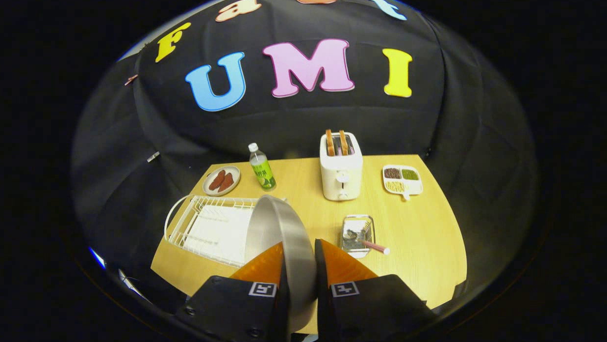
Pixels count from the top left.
* **depth to the surface at (306, 221) (inches):** 18.0
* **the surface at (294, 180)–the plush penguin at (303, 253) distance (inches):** Not in frame
* **the surface at (310, 132) z-depth (inches):** 28.8
* **depth at the table at (429, 239) (inches):** 12.1
* **the surface at (188, 235) → the green-labelled bottle at (262, 168) length (inches):** 16.4
